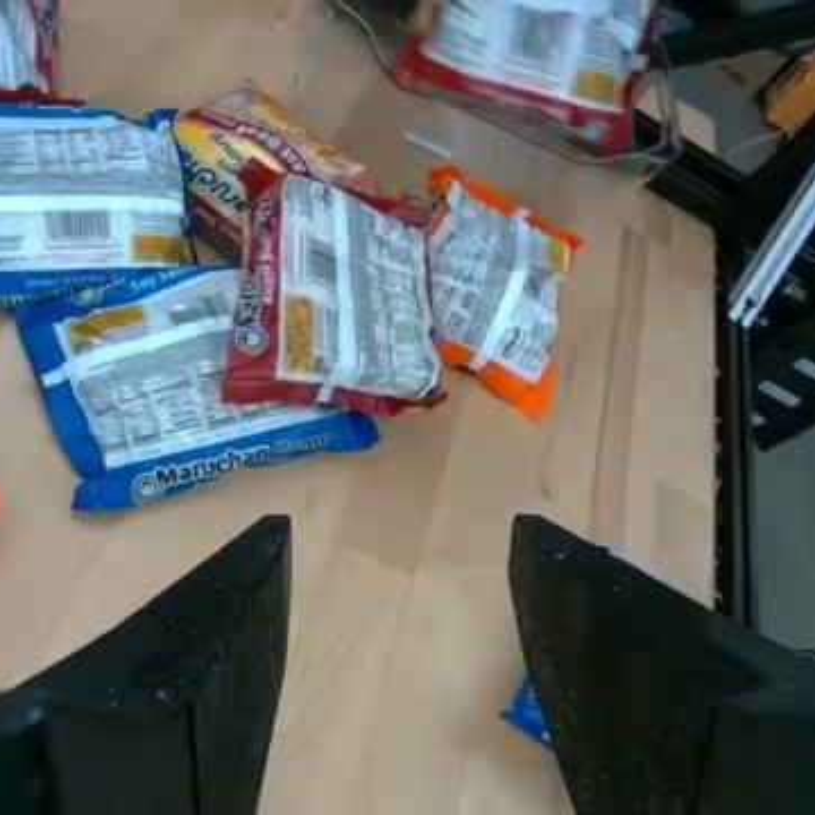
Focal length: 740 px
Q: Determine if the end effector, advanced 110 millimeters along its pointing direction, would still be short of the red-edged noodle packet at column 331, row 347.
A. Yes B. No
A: A
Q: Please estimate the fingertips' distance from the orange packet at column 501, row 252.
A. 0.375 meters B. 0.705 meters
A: A
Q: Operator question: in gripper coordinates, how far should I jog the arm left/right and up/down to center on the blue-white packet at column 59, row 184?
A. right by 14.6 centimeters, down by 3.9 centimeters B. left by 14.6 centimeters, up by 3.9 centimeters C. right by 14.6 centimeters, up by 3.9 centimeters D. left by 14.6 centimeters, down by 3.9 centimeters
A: B
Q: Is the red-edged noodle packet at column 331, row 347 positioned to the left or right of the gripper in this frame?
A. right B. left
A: B
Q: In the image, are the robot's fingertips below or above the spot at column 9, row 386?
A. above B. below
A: B
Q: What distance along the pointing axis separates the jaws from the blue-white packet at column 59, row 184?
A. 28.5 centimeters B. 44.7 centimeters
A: A
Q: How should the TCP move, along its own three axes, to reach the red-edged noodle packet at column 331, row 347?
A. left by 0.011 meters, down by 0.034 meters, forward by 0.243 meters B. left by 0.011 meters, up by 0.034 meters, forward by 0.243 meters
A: A
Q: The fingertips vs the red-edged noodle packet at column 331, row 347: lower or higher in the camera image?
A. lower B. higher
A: A
